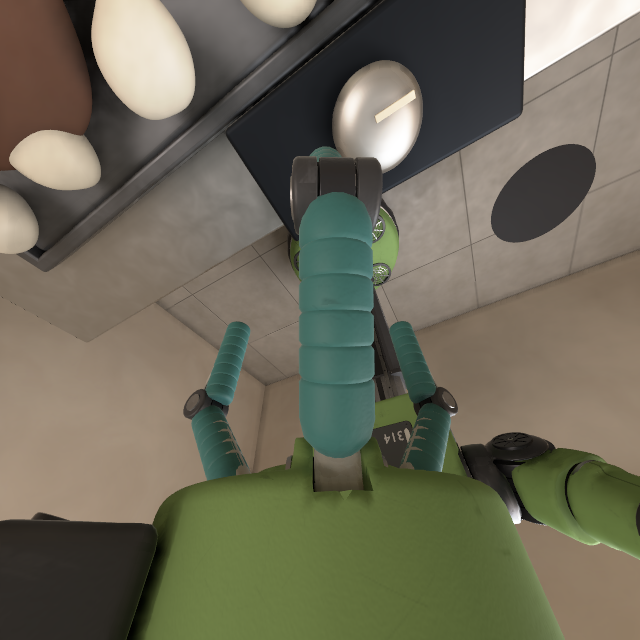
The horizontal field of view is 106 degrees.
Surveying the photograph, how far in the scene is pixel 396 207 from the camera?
1.243 meters

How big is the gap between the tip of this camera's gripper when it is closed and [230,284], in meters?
1.517

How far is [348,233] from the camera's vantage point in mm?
40

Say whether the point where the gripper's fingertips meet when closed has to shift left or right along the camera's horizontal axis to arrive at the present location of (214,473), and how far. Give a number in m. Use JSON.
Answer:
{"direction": "left", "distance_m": 0.037}

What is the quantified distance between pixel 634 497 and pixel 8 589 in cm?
42.3

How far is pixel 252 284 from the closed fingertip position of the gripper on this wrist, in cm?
147.7

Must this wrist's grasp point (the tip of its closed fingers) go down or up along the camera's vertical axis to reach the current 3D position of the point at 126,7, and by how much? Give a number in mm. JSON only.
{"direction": "up", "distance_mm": 288}

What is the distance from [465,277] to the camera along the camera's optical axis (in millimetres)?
1552

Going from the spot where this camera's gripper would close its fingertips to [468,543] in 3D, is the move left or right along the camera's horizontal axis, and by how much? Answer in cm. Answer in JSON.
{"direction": "right", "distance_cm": 2.0}

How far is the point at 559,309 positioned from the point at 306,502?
6.691ft

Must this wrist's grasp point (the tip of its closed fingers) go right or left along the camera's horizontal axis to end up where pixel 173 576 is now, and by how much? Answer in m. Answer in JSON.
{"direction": "left", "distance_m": 0.021}

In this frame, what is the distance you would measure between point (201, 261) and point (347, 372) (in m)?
0.585

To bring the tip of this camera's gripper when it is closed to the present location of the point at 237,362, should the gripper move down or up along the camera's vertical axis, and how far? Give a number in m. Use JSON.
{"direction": "down", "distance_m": 0.039}

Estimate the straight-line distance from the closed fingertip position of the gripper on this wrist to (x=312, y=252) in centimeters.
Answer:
9.0

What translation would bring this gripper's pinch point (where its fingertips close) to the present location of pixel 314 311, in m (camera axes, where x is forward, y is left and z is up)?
(-0.090, 0.002, -0.014)

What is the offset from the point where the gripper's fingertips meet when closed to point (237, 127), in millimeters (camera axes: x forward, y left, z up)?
(184, 109, 236)

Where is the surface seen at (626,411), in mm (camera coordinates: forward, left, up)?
(1055, -1347, -402)

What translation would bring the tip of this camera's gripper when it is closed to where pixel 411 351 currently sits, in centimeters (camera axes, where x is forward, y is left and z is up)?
(0.1, -4.9, -3.3)

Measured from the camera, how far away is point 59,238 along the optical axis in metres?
0.470

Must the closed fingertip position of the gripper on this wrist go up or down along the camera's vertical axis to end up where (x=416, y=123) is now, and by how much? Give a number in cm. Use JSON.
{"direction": "up", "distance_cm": 22.1}
